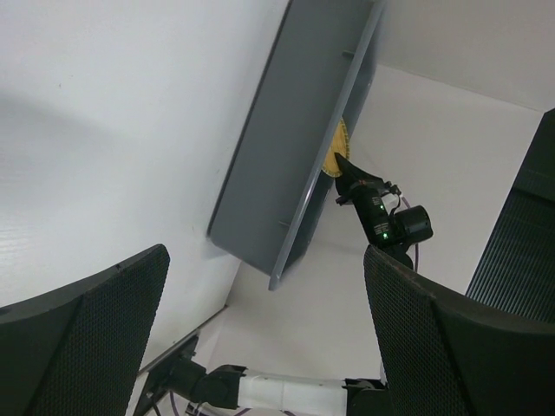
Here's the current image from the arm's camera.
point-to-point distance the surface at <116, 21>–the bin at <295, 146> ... 31.4 cm
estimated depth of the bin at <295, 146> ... 52.5 cm
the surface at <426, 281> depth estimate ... 9.8 cm
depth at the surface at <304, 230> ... 84.8 cm
